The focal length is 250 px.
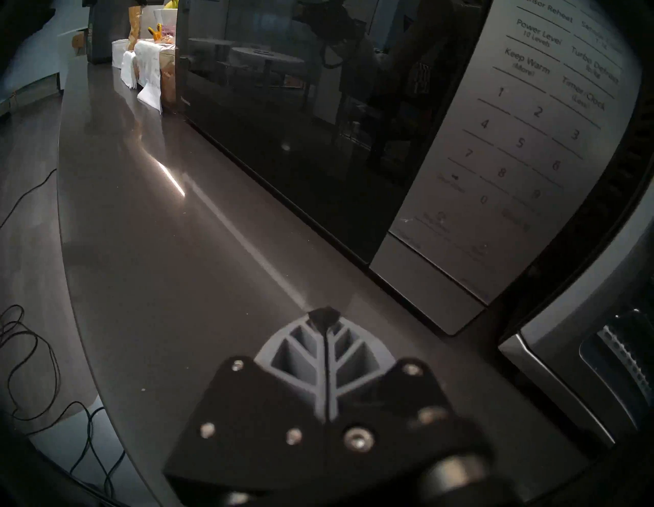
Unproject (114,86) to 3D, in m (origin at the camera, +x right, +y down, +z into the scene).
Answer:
(-0.518, -0.399, 0.492)

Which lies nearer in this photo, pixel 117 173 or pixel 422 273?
pixel 422 273

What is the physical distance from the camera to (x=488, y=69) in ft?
0.341

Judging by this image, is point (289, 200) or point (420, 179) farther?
point (289, 200)

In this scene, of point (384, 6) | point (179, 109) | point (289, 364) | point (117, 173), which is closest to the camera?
point (289, 364)

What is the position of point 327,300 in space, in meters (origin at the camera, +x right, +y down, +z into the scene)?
(0.003, 0.042, 0.197)

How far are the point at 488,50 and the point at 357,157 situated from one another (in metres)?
0.103

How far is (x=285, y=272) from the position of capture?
0.206 metres

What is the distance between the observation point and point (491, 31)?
94mm

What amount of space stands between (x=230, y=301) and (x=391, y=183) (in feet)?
0.464

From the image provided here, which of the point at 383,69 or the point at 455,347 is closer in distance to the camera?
the point at 383,69

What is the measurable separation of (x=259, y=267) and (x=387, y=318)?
0.367 feet

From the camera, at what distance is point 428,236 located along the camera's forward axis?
16.3 centimetres

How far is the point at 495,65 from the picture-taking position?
10.1cm

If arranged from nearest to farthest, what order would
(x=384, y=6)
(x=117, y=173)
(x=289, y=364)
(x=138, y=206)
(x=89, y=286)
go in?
(x=289, y=364) → (x=384, y=6) → (x=89, y=286) → (x=138, y=206) → (x=117, y=173)

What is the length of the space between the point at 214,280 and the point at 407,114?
0.176m

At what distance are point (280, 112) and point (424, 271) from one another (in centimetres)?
18.6

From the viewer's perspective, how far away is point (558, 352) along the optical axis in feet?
0.405

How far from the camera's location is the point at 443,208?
0.149 meters

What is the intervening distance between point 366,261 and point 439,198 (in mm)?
82

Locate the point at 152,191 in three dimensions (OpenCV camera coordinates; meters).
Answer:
(-0.180, -0.059, 0.244)

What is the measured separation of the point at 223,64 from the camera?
25.2 cm

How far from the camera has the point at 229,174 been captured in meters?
0.295
